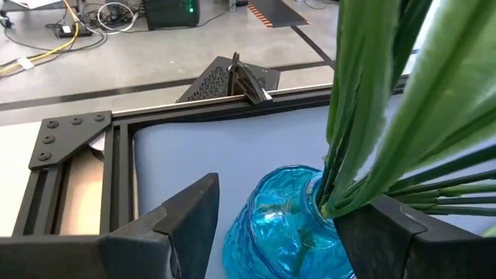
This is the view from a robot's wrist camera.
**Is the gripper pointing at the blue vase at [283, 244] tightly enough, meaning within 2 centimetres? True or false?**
false

